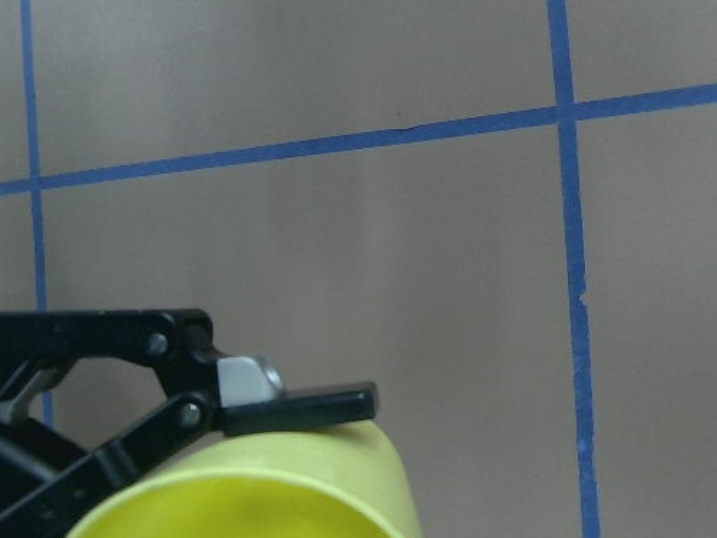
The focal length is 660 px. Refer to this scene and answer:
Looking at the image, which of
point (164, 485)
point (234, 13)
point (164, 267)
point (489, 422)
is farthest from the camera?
point (164, 267)

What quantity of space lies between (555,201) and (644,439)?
0.137 meters

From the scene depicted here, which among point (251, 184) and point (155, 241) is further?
point (155, 241)

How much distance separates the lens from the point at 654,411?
0.348m

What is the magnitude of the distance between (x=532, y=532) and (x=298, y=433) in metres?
0.245

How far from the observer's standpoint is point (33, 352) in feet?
0.690

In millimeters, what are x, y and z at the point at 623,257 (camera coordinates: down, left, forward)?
(-6, -142, 350)

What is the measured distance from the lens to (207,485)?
18.3cm

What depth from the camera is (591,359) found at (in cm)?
35.8

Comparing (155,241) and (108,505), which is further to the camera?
(155,241)

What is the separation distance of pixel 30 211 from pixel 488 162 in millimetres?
350

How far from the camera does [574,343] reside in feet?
1.187

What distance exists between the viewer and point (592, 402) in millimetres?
359

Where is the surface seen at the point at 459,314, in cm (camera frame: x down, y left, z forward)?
(2.7, -5.9, 38.6)

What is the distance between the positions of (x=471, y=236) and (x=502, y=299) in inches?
1.60

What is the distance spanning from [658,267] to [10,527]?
306 mm

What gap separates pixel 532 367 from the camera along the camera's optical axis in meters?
0.371

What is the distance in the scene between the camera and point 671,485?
1.136 ft

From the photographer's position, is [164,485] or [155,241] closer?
[164,485]

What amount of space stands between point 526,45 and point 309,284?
0.194 m

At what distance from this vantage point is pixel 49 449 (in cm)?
21.1

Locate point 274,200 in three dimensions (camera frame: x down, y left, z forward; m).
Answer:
(-0.045, 0.054, 0.430)

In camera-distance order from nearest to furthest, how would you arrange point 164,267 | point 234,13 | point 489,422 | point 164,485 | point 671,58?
point 164,485 → point 671,58 → point 489,422 → point 234,13 → point 164,267
